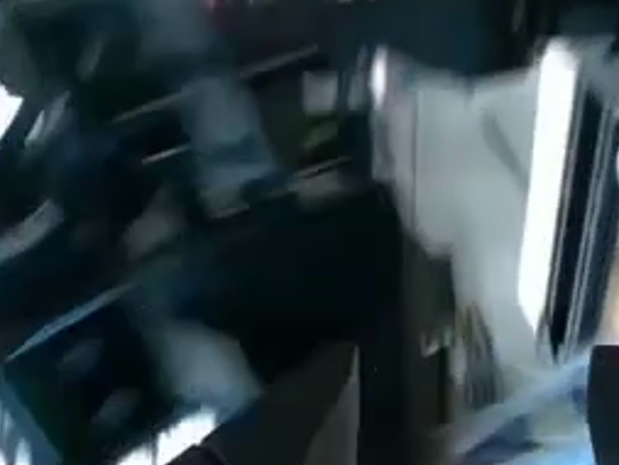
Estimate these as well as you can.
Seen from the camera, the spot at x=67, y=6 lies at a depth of 15.7 centimeters.
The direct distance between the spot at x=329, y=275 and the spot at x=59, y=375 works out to 7.9 centimeters.
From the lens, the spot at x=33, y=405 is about 19.7 centimeters away.
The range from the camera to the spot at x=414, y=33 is 49.4 centimeters.
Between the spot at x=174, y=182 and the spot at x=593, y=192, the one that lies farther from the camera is the spot at x=593, y=192.
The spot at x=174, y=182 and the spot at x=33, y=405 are 6.7 centimeters apart.
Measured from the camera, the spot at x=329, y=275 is 16.1 centimeters away.
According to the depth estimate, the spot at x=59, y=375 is 20.0 centimeters from the camera.
